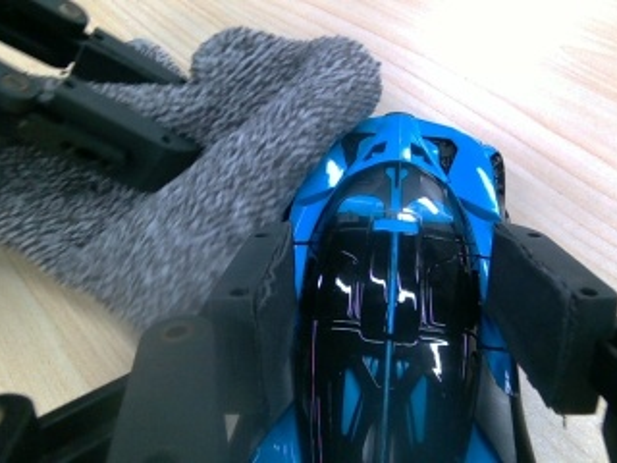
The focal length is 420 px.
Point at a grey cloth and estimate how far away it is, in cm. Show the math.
Pixel: (278, 93)
Edges: (14, 248), (374, 105)
Apparent size = sqrt((374 - 14)^2 + (248 - 105)^2) = 387 px
True size ≈ 12.4 cm
Distance from the camera = focal length * true size / apparent size = 420 * 12.4 / 387 = 13.5 cm
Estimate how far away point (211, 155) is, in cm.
13.4
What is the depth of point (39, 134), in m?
0.111
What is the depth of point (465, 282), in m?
0.090
